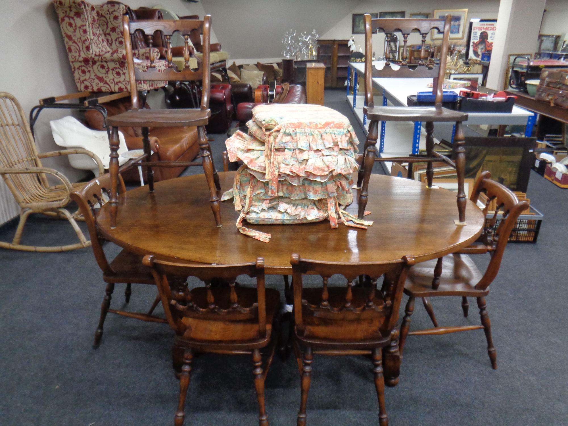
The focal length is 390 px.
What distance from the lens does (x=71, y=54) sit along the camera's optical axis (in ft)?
12.0

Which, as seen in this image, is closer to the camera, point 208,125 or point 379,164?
point 379,164

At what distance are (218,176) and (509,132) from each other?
13.2 ft

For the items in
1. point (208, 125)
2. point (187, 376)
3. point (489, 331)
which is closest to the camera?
point (187, 376)

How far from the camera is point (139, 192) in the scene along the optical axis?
1942 millimetres

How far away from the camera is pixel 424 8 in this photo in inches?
394

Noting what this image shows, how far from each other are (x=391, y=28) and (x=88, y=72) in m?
3.17

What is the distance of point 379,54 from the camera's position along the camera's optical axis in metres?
10.1

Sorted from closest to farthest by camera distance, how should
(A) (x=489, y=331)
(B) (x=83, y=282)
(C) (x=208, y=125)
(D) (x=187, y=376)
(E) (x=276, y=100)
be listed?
(D) (x=187, y=376) → (A) (x=489, y=331) → (B) (x=83, y=282) → (E) (x=276, y=100) → (C) (x=208, y=125)

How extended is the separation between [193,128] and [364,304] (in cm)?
418

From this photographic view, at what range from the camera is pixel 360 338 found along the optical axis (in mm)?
1368

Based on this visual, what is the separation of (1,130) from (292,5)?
26.2 feet

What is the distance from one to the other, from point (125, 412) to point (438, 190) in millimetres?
1705

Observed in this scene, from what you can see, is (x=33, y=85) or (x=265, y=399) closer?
(x=265, y=399)

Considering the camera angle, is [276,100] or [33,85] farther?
[276,100]

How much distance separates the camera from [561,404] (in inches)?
62.0

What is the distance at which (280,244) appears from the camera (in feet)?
4.58

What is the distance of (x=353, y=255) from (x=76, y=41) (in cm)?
360

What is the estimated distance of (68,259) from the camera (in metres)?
2.71

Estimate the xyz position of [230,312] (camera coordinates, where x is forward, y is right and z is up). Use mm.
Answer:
(1293, -180, -334)

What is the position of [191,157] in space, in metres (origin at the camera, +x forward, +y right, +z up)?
(4.68, -1.13, 0.67)

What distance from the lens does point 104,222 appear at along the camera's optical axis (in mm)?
1604

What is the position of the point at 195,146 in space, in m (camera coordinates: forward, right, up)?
(4.80, -1.10, 0.83)
